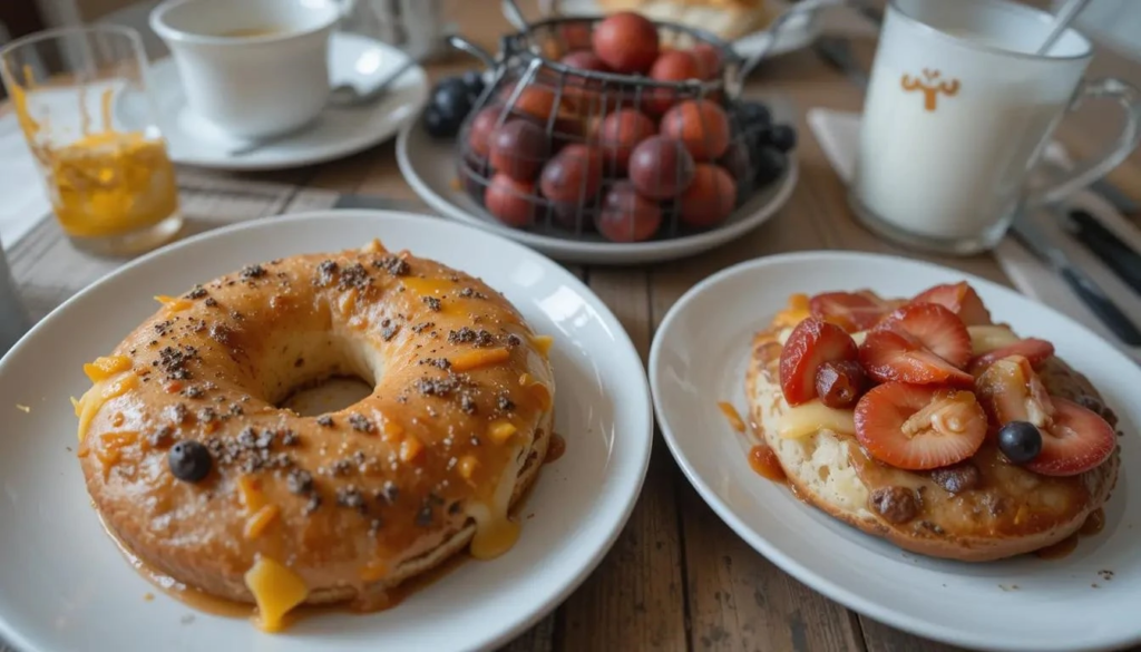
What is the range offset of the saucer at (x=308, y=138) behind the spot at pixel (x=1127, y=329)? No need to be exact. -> ~90 mm
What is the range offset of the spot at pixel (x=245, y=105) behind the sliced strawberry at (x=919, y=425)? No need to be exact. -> ~154 mm
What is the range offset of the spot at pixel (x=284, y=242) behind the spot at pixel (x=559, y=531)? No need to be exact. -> ~94 mm
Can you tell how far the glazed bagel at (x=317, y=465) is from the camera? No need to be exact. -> ~259 mm
